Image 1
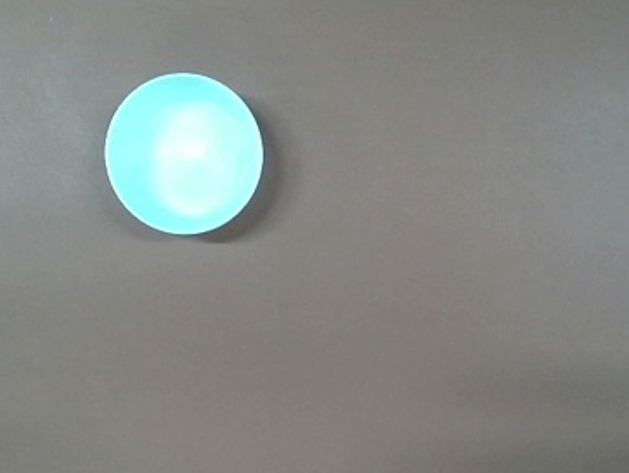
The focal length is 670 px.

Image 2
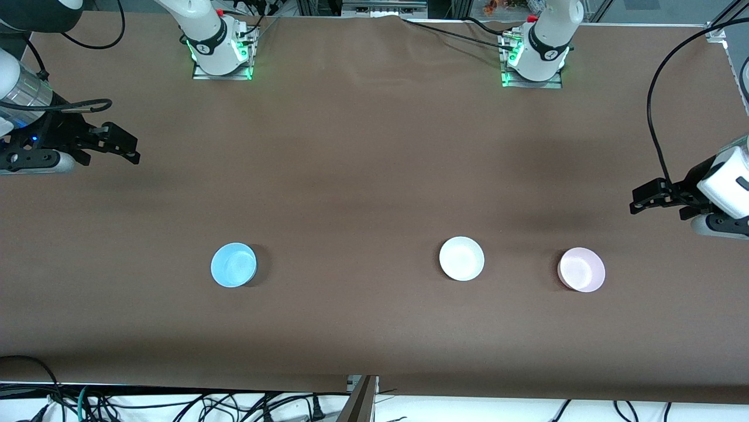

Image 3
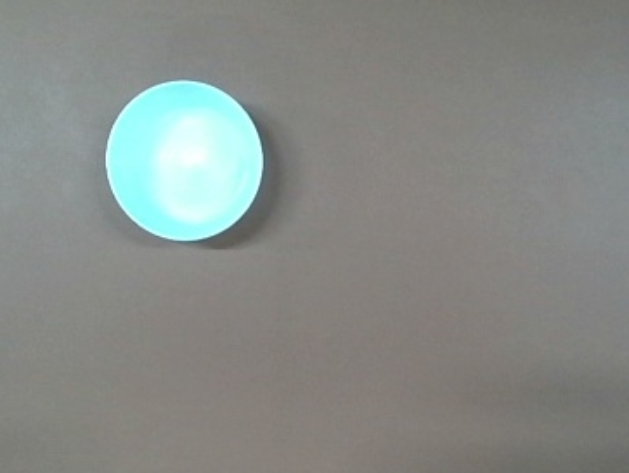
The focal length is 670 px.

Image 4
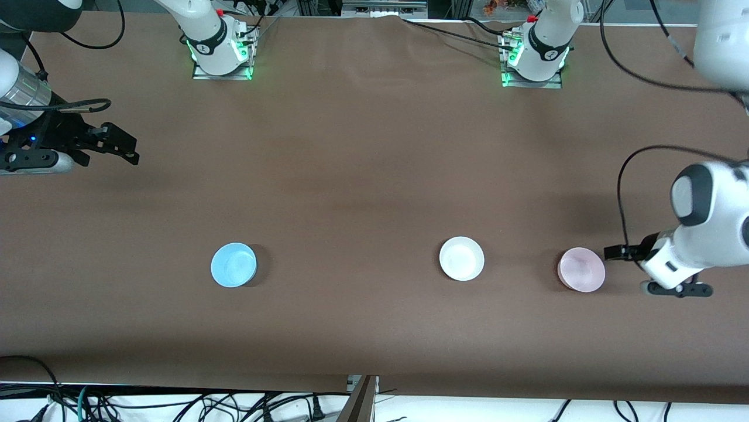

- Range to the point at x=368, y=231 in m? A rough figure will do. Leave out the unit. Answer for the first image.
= 0.56
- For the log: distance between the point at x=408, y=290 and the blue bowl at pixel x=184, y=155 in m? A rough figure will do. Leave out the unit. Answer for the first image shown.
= 0.22
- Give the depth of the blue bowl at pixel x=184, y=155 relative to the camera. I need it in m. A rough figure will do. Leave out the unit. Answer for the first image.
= 0.56
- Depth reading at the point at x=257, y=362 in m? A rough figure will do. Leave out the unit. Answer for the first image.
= 0.56
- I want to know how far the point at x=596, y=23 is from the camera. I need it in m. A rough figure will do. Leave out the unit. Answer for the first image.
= 0.55
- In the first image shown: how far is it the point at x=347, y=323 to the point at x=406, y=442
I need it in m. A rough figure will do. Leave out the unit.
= 0.12
